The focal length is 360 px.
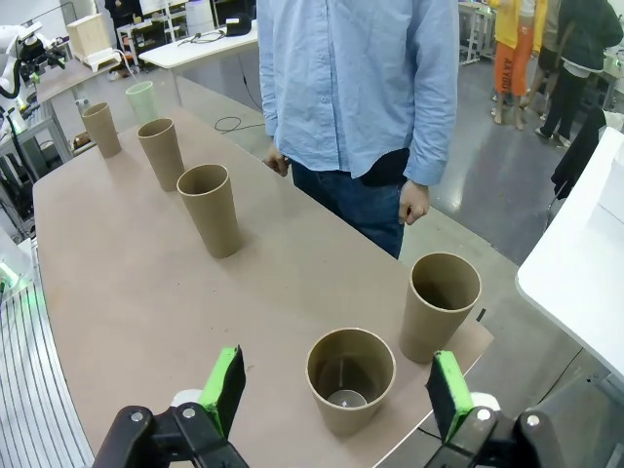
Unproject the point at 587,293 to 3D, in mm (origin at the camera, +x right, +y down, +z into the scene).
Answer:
(516, 91, 501)

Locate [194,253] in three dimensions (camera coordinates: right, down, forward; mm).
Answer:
(-217, 17, 671)

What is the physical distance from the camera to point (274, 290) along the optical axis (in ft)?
1.90

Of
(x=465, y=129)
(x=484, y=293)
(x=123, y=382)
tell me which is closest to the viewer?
(x=123, y=382)

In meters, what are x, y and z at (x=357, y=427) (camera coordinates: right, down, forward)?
(0.063, 0.223, 0.391)

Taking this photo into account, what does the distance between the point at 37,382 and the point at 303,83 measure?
984mm

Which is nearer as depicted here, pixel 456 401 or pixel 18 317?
pixel 456 401

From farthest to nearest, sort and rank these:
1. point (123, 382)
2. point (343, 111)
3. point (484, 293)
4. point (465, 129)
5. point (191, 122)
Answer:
point (465, 129) → point (484, 293) → point (191, 122) → point (343, 111) → point (123, 382)

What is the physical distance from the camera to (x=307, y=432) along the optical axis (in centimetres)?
41.8

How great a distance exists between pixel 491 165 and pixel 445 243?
768 mm

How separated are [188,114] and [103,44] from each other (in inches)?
68.50

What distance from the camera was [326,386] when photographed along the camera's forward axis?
42.5 cm

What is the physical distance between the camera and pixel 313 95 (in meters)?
0.71

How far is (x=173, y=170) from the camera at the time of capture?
781 millimetres

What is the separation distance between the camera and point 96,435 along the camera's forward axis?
0.45 m

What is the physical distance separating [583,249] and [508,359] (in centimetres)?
83.2

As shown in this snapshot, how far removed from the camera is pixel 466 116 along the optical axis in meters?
2.40

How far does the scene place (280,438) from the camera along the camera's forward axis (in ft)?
1.37

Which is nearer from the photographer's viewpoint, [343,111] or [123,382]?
[123,382]

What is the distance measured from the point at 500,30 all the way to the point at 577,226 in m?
2.25

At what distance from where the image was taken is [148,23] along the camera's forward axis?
375.5 centimetres

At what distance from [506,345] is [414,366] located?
108.4cm

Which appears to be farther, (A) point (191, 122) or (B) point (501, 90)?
(B) point (501, 90)
